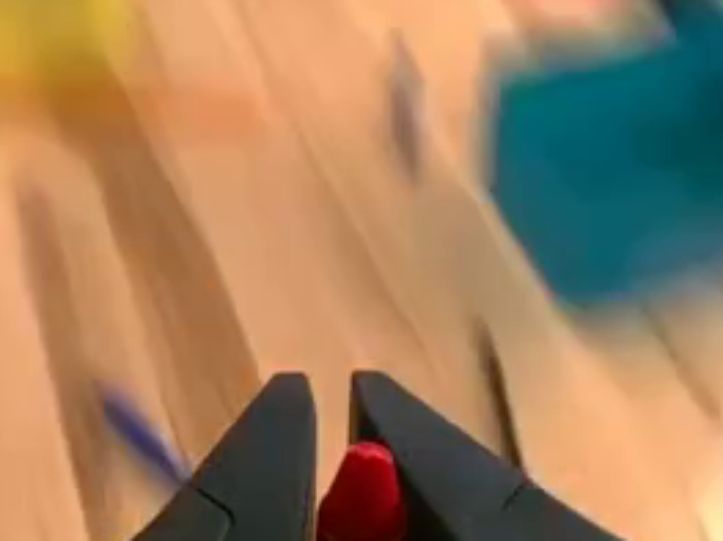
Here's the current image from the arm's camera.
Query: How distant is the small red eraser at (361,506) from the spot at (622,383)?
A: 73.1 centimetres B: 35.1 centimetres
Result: B: 35.1 centimetres
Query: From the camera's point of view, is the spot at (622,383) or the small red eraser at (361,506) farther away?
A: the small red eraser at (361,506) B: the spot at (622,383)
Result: B: the spot at (622,383)
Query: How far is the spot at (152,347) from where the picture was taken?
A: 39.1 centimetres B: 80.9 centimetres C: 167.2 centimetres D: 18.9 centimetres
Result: A: 39.1 centimetres
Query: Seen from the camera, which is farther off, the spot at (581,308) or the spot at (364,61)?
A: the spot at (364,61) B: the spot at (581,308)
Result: A: the spot at (364,61)
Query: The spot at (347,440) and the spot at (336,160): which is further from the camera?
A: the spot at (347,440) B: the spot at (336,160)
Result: B: the spot at (336,160)
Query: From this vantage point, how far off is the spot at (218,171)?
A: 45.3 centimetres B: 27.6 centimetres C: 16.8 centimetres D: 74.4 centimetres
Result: A: 45.3 centimetres
